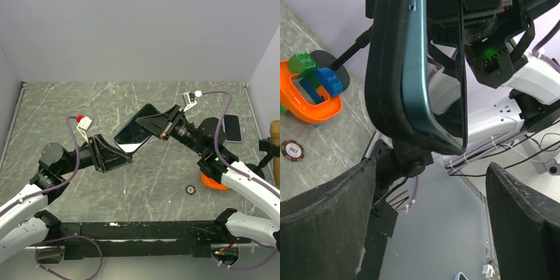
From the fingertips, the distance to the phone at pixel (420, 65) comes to 8.1 centimeters.
